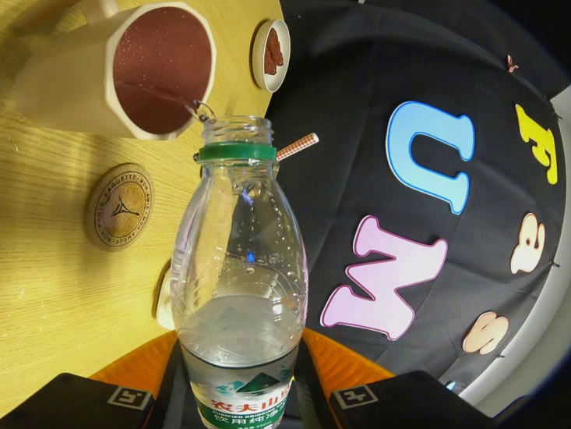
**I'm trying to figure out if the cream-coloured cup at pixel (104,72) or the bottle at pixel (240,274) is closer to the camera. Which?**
The cream-coloured cup.

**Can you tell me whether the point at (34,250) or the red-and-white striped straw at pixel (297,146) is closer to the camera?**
The point at (34,250).

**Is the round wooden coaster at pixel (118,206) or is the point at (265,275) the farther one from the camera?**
The round wooden coaster at pixel (118,206).

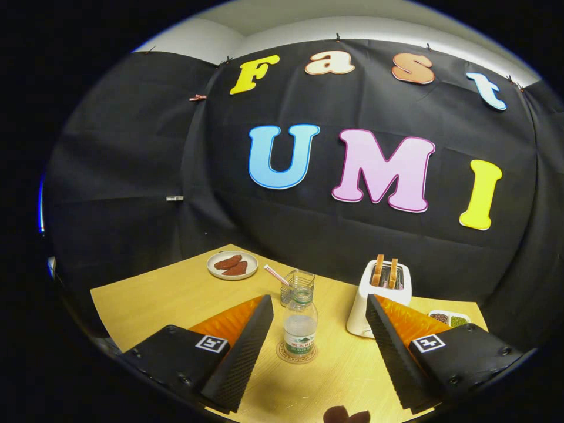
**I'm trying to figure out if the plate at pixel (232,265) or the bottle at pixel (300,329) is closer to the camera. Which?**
The bottle.

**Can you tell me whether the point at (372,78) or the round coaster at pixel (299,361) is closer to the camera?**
The round coaster at pixel (299,361).

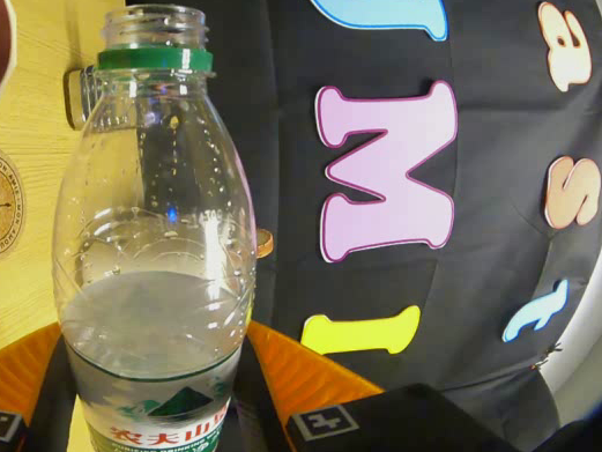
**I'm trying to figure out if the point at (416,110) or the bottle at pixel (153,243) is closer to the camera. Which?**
The bottle at pixel (153,243).

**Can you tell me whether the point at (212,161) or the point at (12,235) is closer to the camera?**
The point at (212,161).

